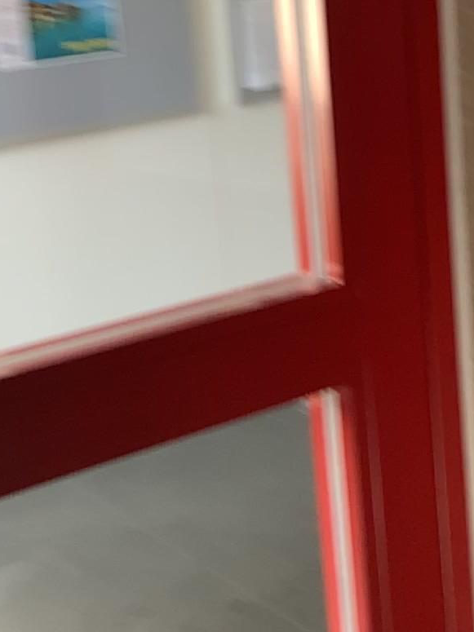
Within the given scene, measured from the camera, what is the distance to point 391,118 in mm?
1105

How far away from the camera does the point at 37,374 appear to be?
3.11 feet

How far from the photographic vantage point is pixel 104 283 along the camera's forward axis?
4.11 metres

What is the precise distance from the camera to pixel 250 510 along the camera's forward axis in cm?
335

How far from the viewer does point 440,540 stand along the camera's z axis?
124cm

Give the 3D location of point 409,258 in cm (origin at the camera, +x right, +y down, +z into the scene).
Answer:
(15, -5, 115)

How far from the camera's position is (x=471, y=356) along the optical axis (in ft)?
3.89

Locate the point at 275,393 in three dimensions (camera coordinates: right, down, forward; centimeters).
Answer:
(3, 6, 109)

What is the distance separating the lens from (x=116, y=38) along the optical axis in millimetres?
3963

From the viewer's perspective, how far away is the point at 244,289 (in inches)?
41.1

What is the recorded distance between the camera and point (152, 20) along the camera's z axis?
4.04 meters
